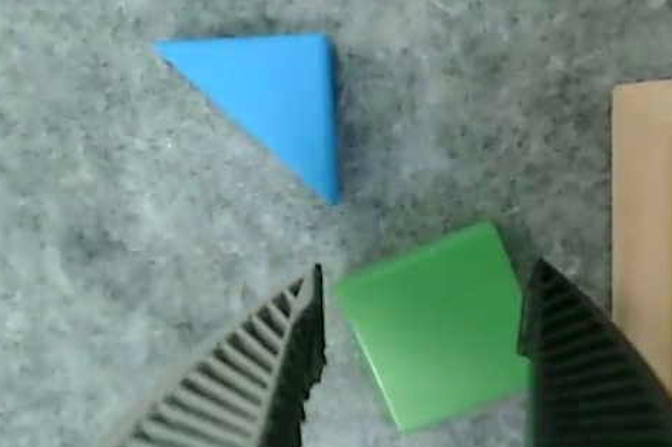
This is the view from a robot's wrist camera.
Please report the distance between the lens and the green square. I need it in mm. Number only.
123
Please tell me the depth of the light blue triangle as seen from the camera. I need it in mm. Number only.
116
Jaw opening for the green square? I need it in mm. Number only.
31
